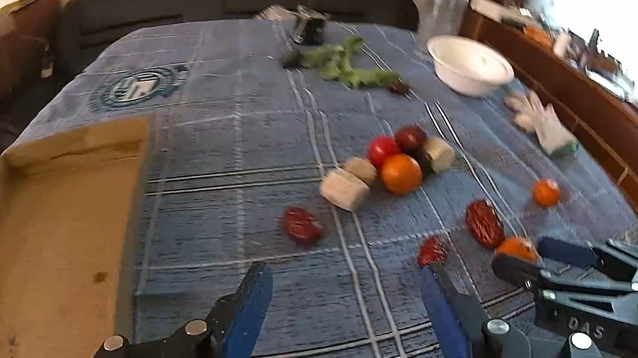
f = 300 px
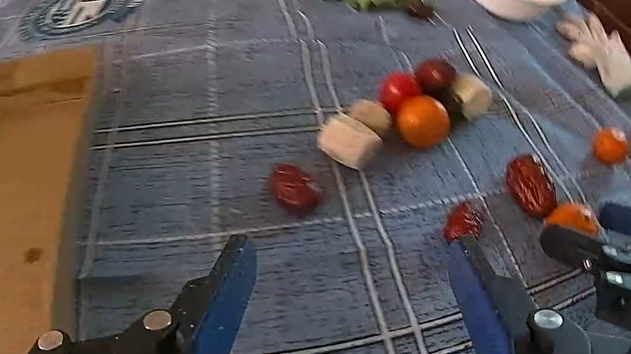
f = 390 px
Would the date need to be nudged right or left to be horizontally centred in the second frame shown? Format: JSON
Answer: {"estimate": "left"}
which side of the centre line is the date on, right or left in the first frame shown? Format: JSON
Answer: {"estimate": "right"}
